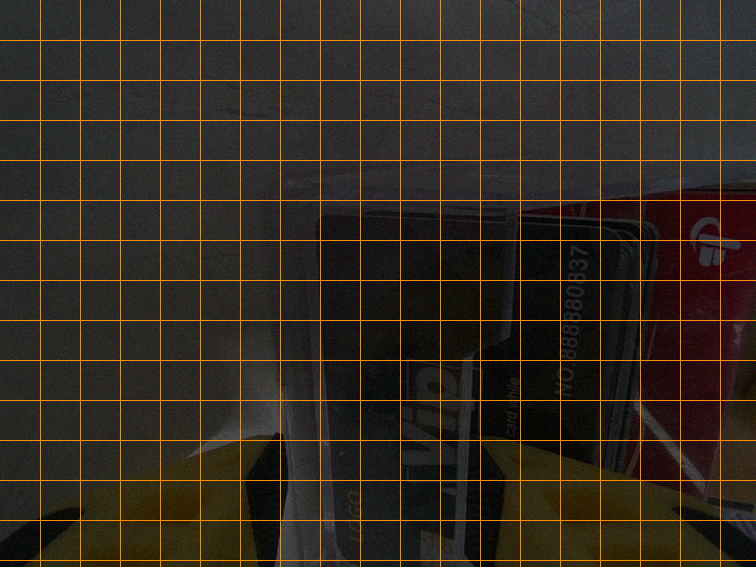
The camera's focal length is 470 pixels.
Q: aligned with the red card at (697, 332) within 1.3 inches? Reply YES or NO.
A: NO.
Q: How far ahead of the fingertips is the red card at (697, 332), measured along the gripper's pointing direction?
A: 1.0 inches in the pointing direction.
